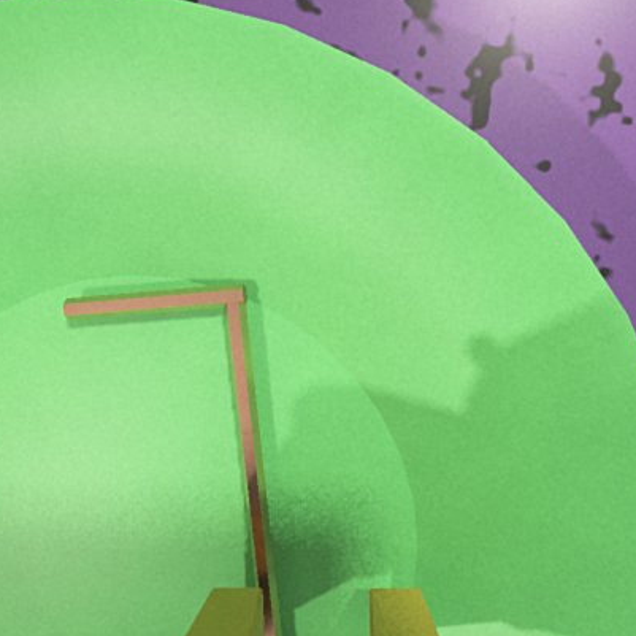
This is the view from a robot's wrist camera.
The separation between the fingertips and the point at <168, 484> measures 33mm.
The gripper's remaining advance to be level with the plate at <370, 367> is 5mm.
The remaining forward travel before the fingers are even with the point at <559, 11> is 11mm.
